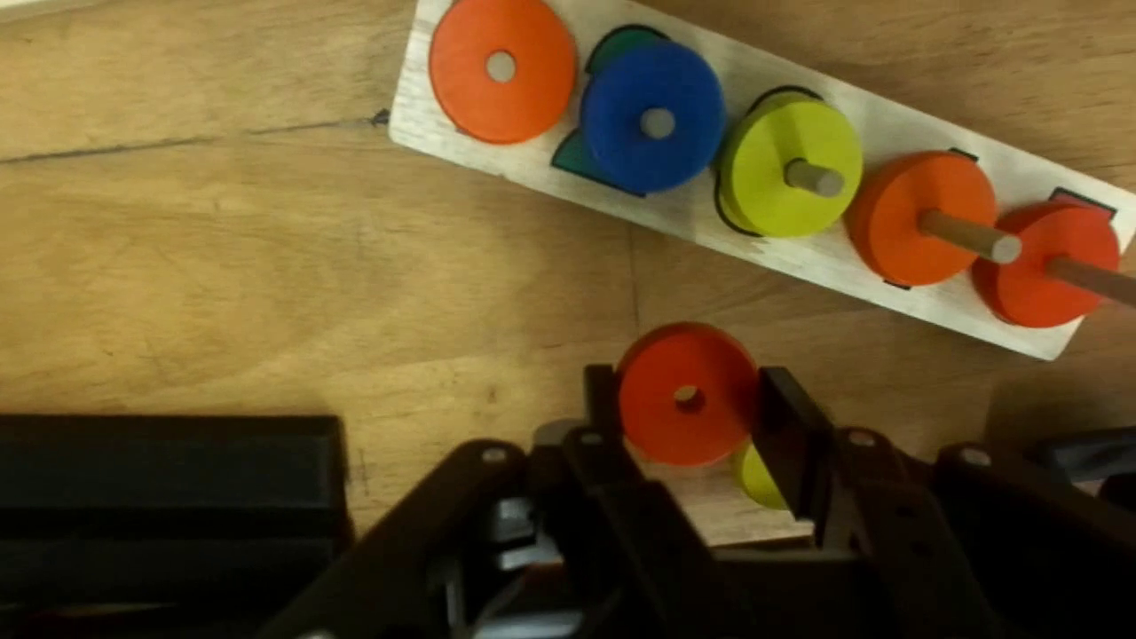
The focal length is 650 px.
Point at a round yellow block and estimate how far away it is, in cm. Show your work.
Position in the image: (794, 130)
Edges: (761, 233), (822, 101)
Span in pixels = √((822 − 761)² + (233 − 101)²) = 145 px
Real span ≈ 3.6 cm
Depth = focal length × real span / span in pixels = 650 × 3.6 / 145 = 16.1 cm
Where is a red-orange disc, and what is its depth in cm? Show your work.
Position in the image: (502, 112)
Edges: (429, 71), (575, 71)
Span in pixels = 575 − 429 = 146 px
Real span ≈ 3.6 cm
Depth = focal length × real span / span in pixels = 650 × 3.6 / 146 = 16.0 cm
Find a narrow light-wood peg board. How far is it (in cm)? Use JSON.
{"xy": [901, 131], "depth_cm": 18.0}
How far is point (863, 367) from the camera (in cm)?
21.6
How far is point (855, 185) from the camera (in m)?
0.17
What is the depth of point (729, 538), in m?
0.23
